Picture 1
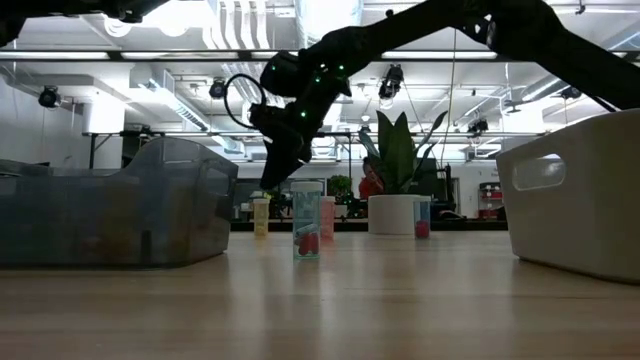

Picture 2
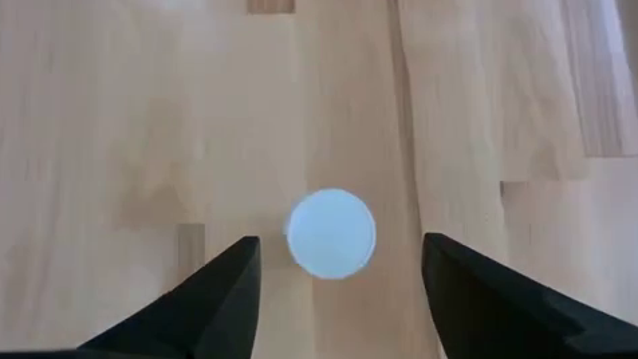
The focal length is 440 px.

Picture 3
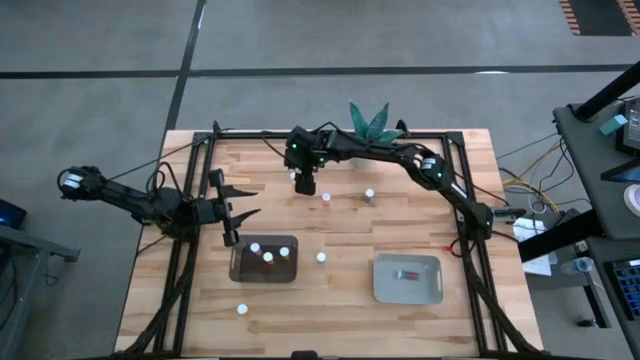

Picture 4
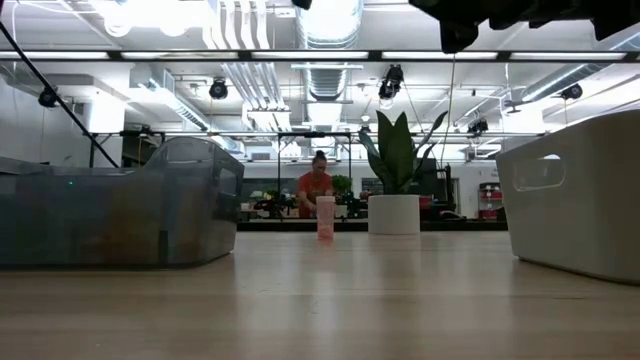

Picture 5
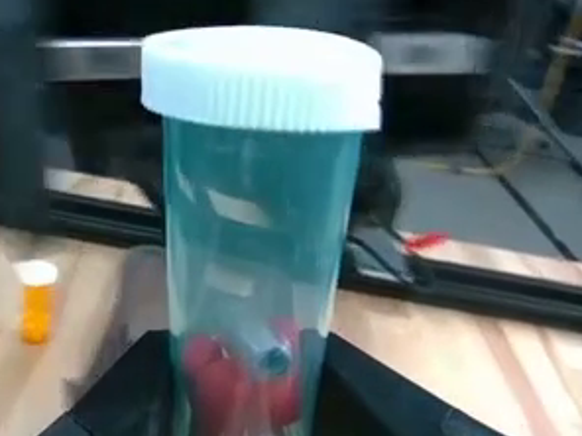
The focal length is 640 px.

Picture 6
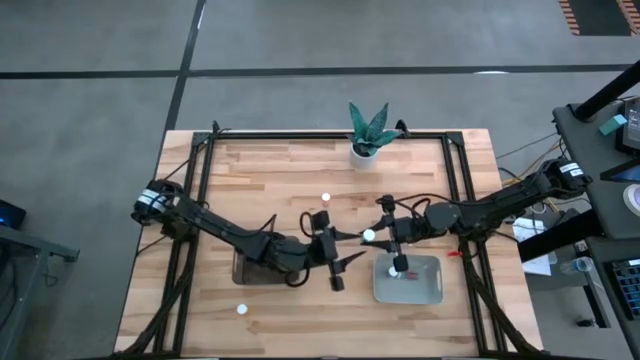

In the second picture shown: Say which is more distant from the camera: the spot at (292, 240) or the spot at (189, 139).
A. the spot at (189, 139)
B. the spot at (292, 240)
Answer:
A
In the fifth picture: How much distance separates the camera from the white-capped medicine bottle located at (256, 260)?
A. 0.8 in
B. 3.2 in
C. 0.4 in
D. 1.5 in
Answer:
B
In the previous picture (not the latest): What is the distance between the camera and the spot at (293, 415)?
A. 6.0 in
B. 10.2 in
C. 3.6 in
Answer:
C
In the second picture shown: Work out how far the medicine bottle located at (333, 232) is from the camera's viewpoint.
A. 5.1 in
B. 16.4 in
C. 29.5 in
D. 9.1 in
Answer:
A
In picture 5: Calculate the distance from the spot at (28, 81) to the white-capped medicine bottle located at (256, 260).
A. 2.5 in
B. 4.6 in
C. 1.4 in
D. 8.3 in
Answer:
A
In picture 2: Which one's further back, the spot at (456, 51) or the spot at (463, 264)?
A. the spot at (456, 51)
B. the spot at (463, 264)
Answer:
A
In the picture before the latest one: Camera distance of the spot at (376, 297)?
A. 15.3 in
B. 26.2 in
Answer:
B
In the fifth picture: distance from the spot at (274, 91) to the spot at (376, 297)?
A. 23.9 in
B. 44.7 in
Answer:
A
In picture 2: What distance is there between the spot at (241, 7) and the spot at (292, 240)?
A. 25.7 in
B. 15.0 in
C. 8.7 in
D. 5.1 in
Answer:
D
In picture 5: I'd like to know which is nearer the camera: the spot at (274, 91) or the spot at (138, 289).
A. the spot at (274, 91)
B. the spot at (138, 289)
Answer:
A
